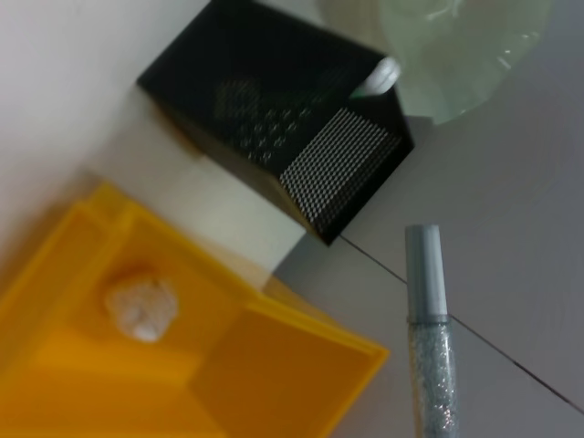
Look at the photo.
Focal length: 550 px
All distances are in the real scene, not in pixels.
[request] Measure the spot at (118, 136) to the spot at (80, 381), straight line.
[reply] 16.1 cm
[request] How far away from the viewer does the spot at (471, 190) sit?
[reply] 45.2 cm
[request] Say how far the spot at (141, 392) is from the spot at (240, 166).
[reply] 20.5 cm
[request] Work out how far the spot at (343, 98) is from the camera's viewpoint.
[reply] 23.0 cm
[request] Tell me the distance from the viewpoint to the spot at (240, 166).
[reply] 26.8 cm
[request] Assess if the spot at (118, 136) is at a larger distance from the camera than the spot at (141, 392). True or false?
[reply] false
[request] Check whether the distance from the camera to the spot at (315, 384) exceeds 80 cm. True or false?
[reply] false
